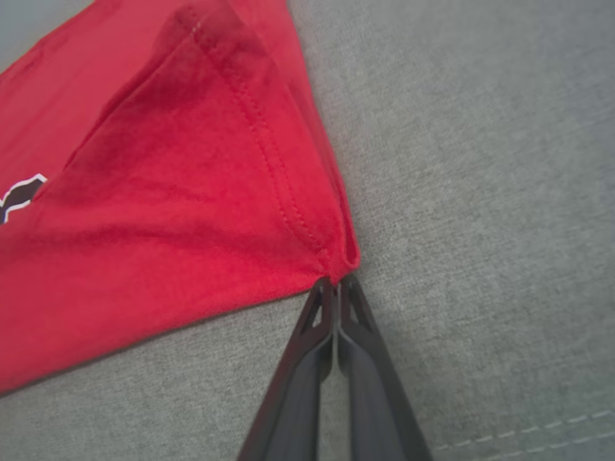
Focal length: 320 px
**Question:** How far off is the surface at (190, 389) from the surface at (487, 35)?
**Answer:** Approximately 166 mm.

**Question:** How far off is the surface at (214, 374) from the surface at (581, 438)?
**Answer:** Approximately 115 mm.

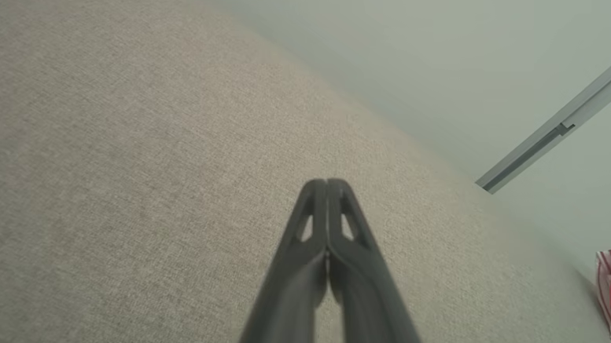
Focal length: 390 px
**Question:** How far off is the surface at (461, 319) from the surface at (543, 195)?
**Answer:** Approximately 789 mm.

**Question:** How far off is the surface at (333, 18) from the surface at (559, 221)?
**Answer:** Approximately 788 mm.

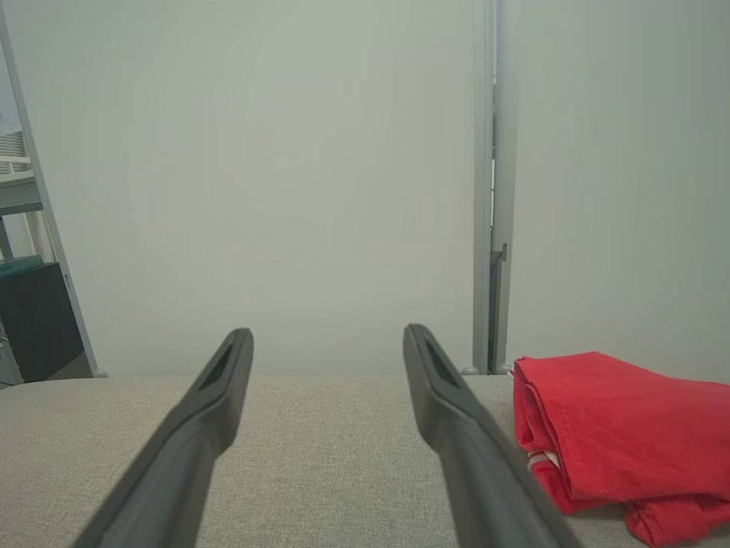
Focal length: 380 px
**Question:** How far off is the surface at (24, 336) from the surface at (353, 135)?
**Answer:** Approximately 1472 mm.

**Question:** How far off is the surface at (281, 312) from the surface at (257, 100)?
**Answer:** Approximately 438 mm.

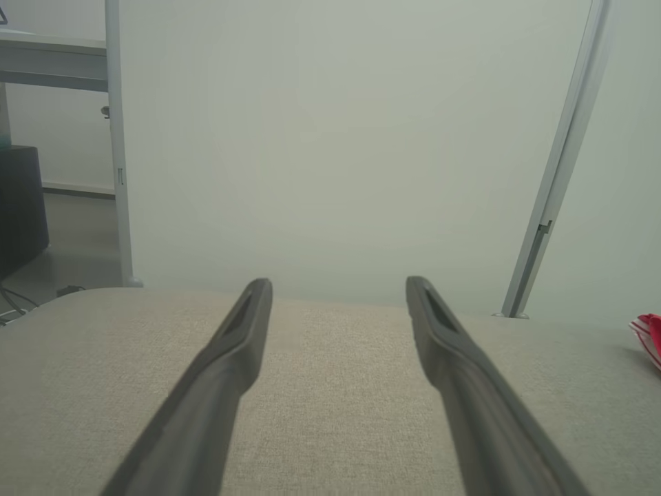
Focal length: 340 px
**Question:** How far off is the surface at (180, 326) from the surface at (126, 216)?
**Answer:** Approximately 467 mm.

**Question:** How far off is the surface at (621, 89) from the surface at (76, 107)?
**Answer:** Approximately 3240 mm.

